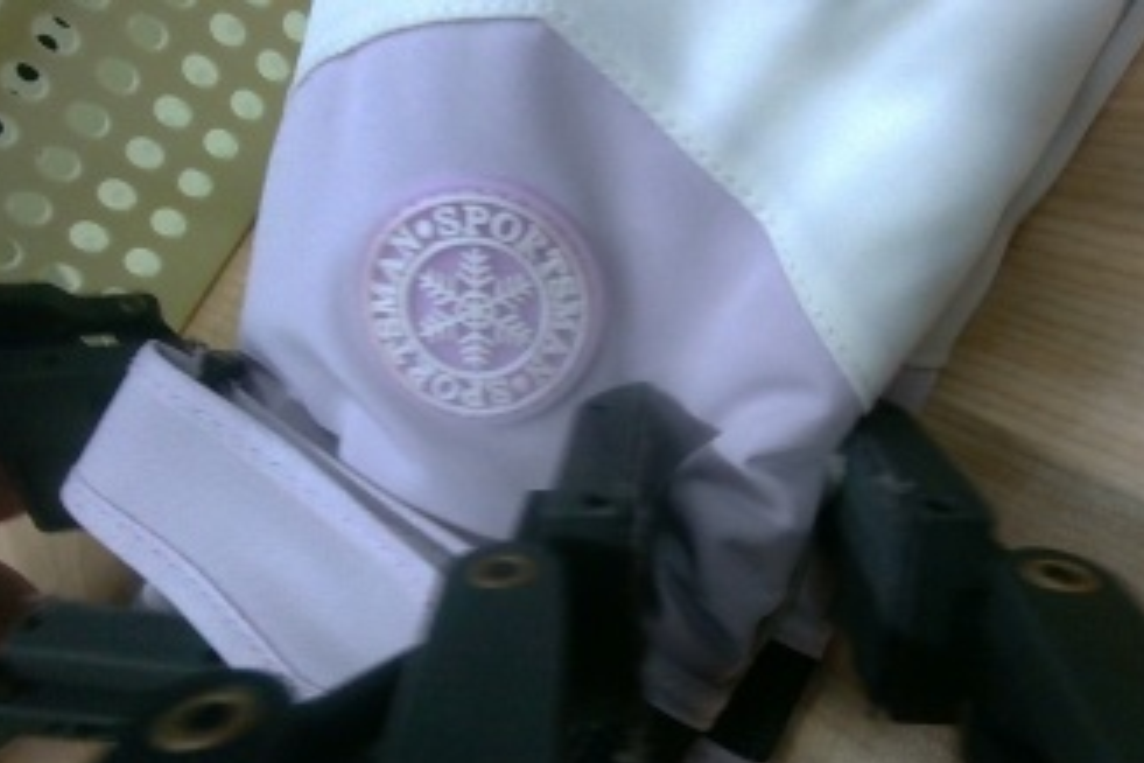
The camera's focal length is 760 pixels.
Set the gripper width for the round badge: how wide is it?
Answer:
Close to 0.030 m.
